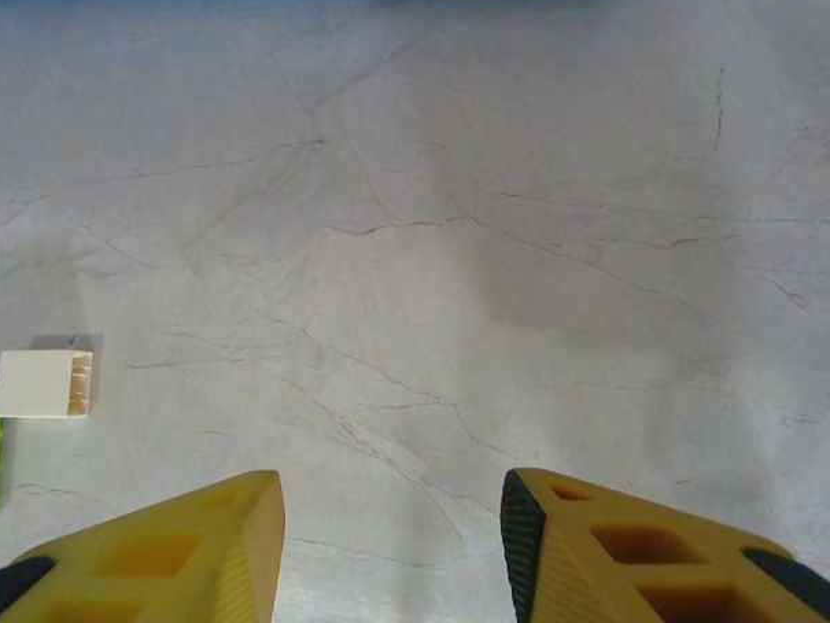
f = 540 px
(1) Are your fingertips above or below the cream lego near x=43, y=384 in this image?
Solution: below
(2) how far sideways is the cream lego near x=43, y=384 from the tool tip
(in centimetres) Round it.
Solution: left: 16 cm
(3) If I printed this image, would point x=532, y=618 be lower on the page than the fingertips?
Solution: yes
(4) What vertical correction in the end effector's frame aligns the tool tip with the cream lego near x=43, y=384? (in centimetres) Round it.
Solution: down: 8 cm
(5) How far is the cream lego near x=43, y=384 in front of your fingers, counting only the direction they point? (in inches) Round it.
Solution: 5 in
